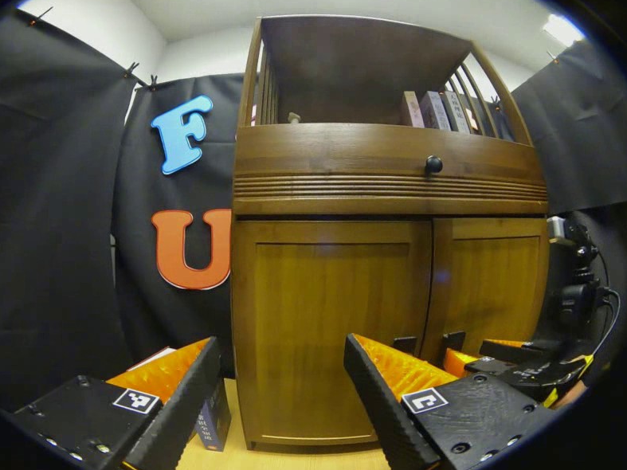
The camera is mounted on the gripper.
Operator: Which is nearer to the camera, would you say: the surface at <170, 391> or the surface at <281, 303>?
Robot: surface at <170, 391>
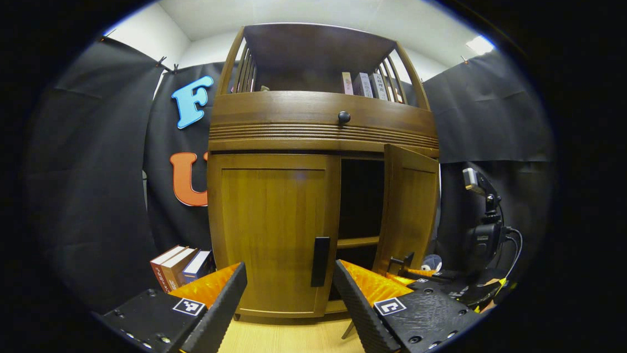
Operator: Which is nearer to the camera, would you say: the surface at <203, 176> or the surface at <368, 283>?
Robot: surface at <368, 283>
